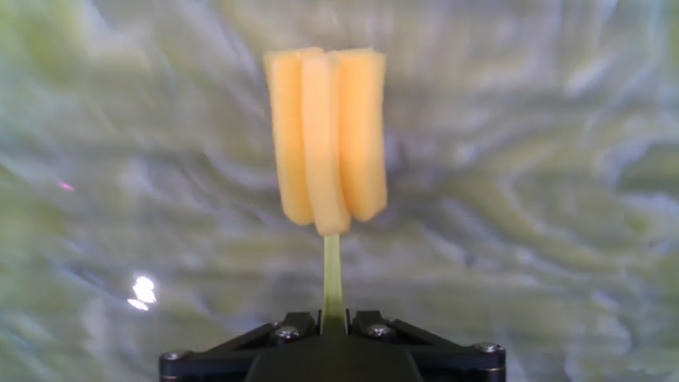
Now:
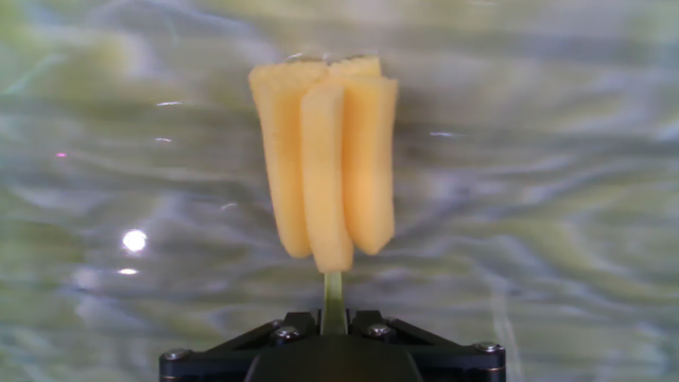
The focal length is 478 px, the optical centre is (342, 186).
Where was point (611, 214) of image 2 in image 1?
[544, 175]
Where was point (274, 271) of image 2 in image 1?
[246, 244]
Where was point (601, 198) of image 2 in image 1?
[531, 159]
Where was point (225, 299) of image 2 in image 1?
[203, 277]
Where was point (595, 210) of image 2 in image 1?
[529, 171]
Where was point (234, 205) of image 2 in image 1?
[207, 176]
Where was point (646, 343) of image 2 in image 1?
[607, 317]
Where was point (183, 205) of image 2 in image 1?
[161, 177]
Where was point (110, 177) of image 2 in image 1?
[98, 151]
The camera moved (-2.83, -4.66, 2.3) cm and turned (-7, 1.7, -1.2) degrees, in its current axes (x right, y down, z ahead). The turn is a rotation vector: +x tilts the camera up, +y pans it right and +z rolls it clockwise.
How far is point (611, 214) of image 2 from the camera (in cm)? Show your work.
In image 1: (544, 175)
Lens distortion: small
Without the rotation = (544, 175) rotated by (7, -1.7, 1.2) degrees = (530, 121)
Shift in y = 121 - 214 = -93 px
Pixels from centre = 121 - 186 = -65 px
Depth = (focal length × move down - pixels from centre × move ahead) / shift = (478 × (-4.66) - (-65) × 2.3) / (-93) = (-2227.48 - (-149.5)) / (-93) = -2077.98 / (-93) = 22.3 cm
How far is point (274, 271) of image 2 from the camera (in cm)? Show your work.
In image 1: (246, 244)
Lens distortion: small
Without the rotation = (246, 244) rotated by (7, -1.7, 1.2) degrees = (231, 183)
Shift in y = 183 - 271 = -88 px
Pixels from centre = 183 - 186 = -3 px
Depth = (focal length × move down - pixels from centre × move ahead) / shift = (478 × (-4.66) - (-3) × 2.3) / (-88) = (-2227.48 - (-6.9)) / (-88) = -2220.58 / (-88) = 25.2 cm
